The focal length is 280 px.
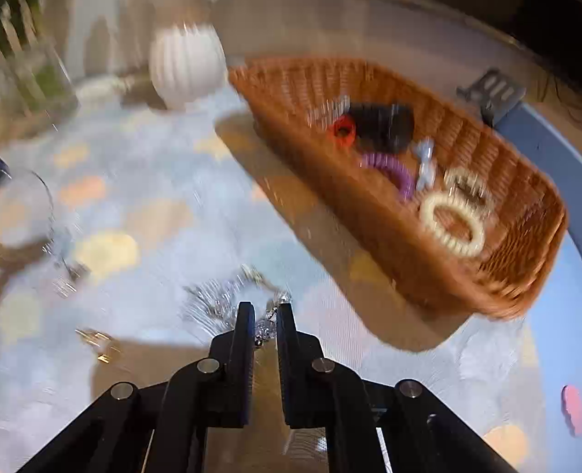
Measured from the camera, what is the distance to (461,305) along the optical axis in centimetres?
10.3

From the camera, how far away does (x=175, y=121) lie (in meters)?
0.30

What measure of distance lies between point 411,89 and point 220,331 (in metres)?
0.30

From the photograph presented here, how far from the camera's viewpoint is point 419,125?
260 mm

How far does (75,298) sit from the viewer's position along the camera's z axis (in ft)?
0.48

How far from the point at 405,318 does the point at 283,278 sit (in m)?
0.08

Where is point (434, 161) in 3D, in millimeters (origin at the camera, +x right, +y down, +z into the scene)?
(144, -74, 247)

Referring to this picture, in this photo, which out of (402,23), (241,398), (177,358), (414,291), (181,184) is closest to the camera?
(241,398)

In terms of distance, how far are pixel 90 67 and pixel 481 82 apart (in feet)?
2.10

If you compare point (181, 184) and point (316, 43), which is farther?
point (316, 43)

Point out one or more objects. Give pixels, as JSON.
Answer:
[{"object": "wicker basket", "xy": [510, 250]}]

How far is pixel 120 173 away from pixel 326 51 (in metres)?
0.34

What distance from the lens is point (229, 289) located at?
0.527 feet

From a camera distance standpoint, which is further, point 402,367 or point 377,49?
point 377,49

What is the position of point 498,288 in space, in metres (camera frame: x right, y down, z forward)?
(0.088, 0.021, 0.094)

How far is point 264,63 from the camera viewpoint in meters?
0.25

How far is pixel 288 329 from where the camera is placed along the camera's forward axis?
101 mm

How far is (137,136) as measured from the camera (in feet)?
0.91
